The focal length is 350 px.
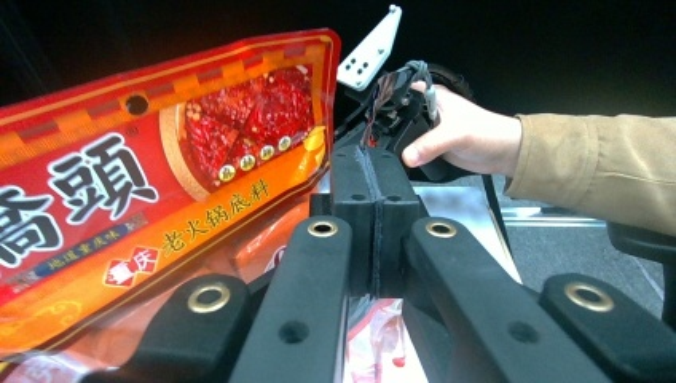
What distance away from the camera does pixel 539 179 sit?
32.4 cm

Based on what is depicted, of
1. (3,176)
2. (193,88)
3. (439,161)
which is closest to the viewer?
(3,176)

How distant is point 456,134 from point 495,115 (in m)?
0.051

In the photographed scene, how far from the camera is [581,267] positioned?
1158mm

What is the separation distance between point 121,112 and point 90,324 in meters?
0.088

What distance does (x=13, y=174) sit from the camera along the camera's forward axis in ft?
0.369

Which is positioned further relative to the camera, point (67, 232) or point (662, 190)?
point (662, 190)

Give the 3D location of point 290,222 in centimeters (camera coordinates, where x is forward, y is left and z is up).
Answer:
(19.8, 2.7, -1.7)

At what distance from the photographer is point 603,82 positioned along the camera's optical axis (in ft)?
1.920

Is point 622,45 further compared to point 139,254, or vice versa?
point 622,45

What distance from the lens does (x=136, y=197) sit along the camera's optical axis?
143 millimetres

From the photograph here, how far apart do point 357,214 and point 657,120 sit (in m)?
0.377

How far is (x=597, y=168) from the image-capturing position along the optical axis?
0.311 meters

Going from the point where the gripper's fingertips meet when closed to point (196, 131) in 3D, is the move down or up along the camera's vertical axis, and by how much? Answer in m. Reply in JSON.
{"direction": "up", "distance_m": 0.021}

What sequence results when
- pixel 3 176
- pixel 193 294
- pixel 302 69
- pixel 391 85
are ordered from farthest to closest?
pixel 391 85 > pixel 302 69 > pixel 3 176 > pixel 193 294

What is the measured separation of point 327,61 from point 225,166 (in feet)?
0.246

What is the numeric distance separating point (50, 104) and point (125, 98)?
0.022 metres

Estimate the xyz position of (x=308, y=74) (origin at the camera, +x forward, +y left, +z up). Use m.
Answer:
(0.176, 0.015, 0.060)

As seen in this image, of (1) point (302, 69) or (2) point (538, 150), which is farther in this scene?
(2) point (538, 150)

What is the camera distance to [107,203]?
136 millimetres

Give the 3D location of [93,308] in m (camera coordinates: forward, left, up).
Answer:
(0.141, 0.100, -0.048)

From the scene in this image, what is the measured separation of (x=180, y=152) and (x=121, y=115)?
0.088 feet

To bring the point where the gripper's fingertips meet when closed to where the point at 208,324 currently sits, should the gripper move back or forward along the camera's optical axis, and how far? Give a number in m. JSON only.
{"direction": "back", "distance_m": 0.052}

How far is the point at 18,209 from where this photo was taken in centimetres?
11.7

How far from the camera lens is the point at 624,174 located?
1.005 feet

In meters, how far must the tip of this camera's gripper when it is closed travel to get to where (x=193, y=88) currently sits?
0.082

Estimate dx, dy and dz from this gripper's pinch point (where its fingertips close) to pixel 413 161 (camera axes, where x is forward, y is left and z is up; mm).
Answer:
(187, -60, 21)
